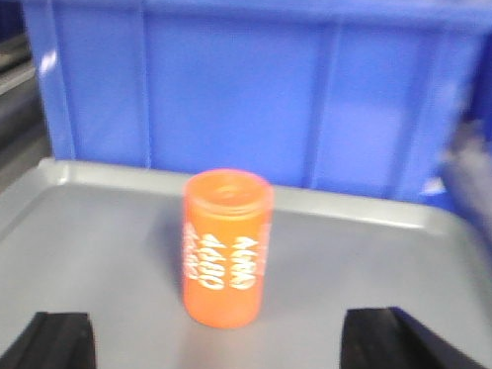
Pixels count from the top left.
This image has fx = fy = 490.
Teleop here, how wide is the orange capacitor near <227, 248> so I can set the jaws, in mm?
46 mm.

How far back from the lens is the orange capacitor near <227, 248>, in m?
0.249 m.

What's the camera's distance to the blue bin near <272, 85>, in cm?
36.5 cm.

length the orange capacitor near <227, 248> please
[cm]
8.9 cm.

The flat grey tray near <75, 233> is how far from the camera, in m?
0.354 m.

